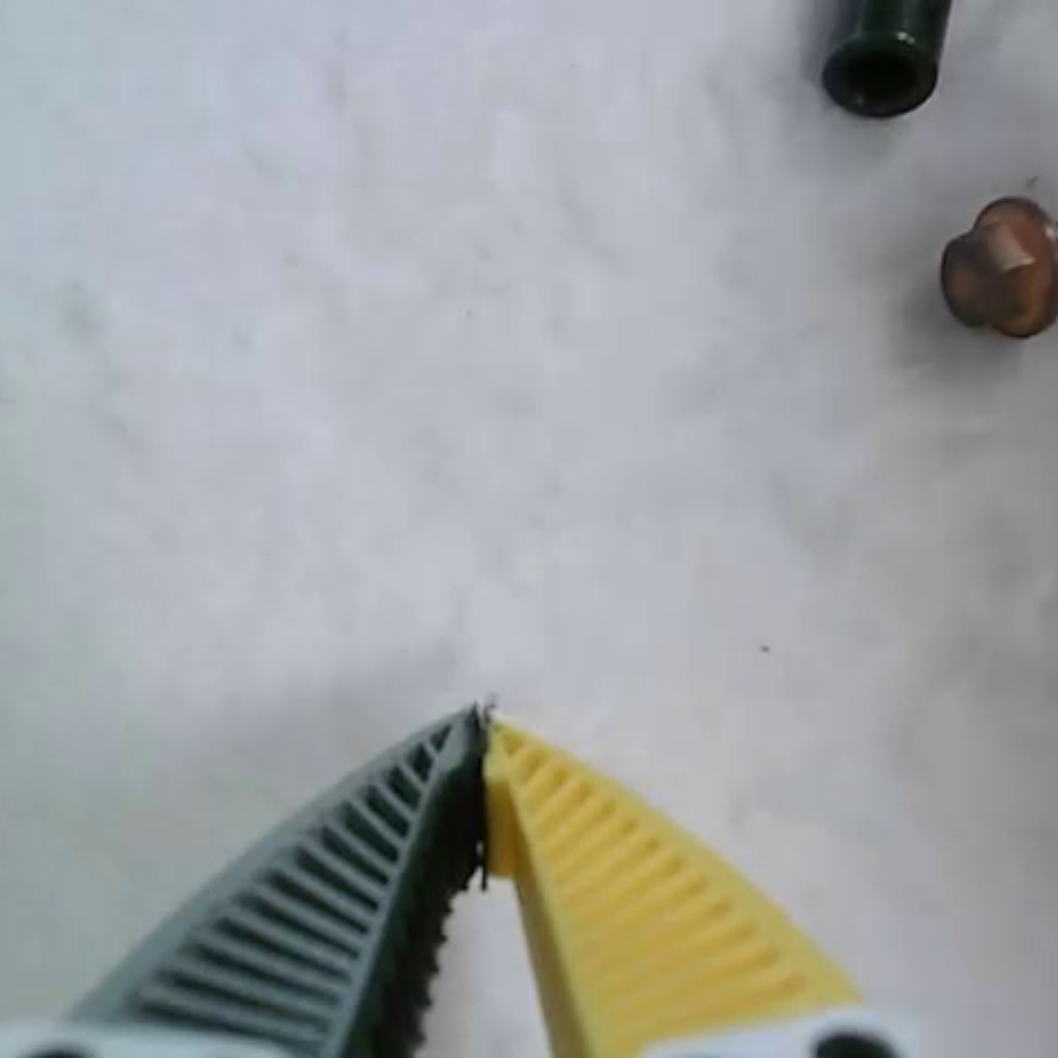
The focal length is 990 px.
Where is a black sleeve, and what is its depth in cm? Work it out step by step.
Pixel: (880, 49)
Opposite edges: (827, 59), (940, 59)
Size in pixels = 940 - 827 = 113 px
Real size ≈ 1.8 cm
Depth = focal length · real size / size in pixels = 990 · 1.8 / 113 = 15.8 cm
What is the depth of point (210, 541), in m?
0.155
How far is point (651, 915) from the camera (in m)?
0.095
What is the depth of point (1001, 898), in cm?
13.8
